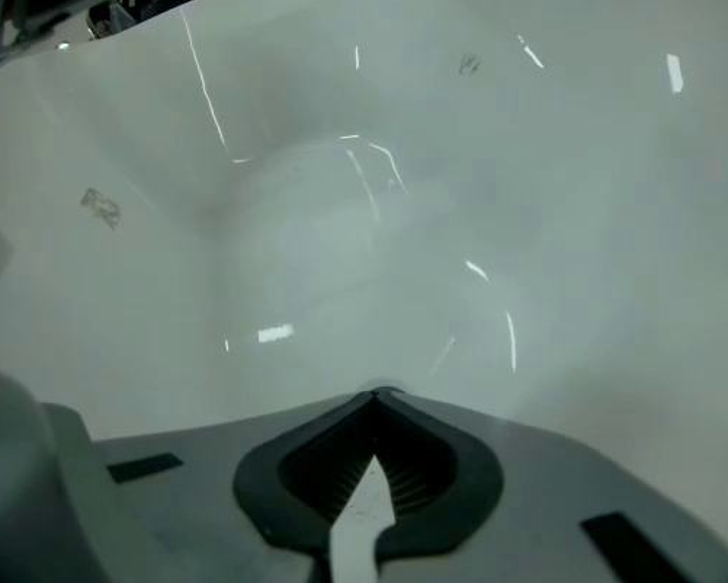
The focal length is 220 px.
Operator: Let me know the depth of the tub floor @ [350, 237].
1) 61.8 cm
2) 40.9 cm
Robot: 2) 40.9 cm
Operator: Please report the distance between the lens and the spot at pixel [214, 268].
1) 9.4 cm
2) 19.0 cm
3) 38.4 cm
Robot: 3) 38.4 cm
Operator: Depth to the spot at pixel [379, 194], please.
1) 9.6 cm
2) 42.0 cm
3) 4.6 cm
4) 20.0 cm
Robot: 2) 42.0 cm
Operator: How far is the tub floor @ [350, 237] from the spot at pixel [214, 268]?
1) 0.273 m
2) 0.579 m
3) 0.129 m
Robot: 1) 0.273 m
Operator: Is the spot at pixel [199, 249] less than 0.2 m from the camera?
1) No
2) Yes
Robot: 1) No
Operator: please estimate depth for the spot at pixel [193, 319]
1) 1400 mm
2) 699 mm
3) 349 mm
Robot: 3) 349 mm
